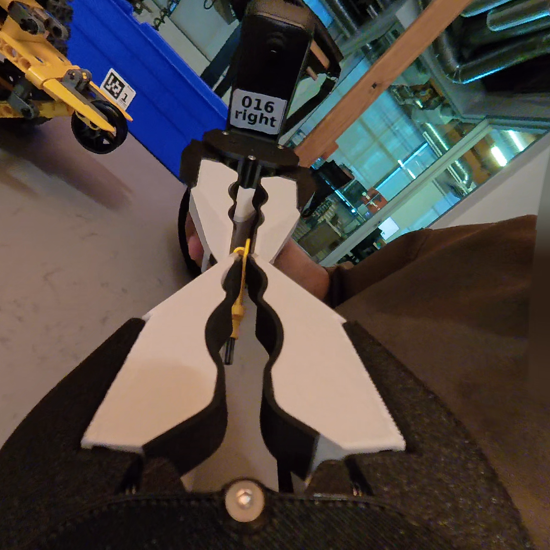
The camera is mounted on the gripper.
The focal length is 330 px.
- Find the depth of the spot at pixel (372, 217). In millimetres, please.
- About 4089 millimetres.
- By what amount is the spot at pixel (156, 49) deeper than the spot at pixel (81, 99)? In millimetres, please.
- About 201 millimetres.
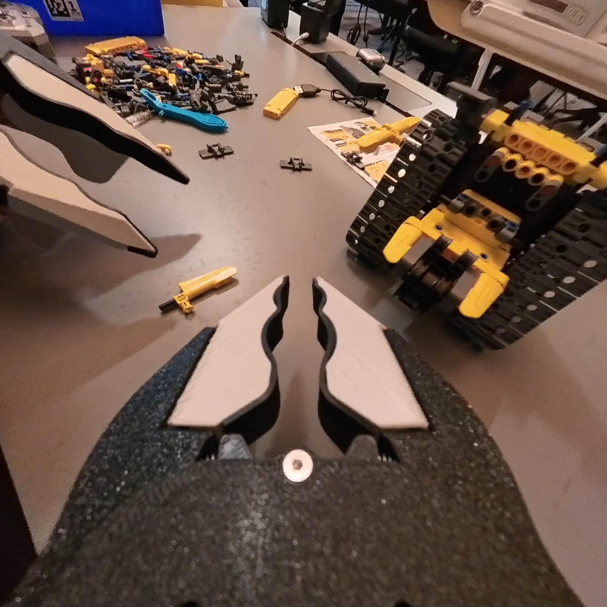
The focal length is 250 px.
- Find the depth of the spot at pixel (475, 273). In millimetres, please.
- About 151 millimetres.
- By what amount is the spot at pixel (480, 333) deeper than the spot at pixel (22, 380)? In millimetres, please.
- About 46 millimetres.
